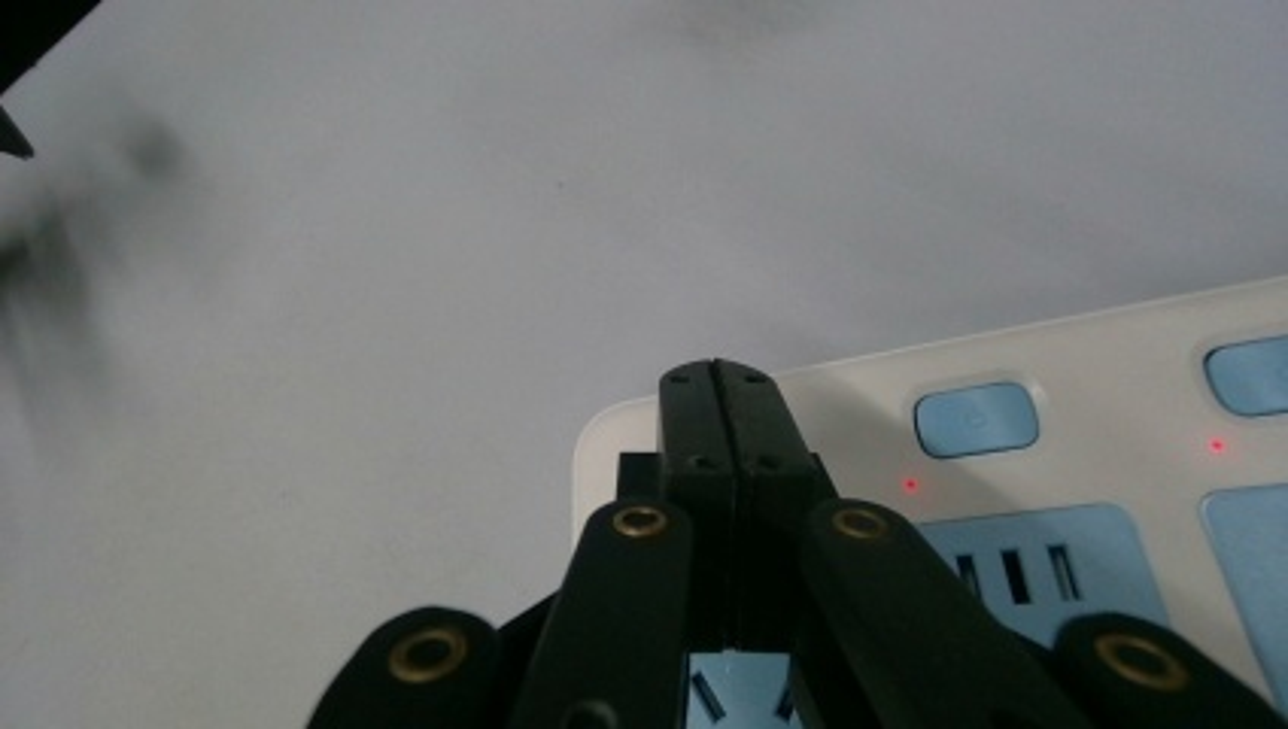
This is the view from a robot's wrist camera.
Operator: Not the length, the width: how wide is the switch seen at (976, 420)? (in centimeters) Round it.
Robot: About 1 centimeter, judging by the image.
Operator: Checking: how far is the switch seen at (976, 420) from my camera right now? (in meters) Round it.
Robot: About 0.11 meters.
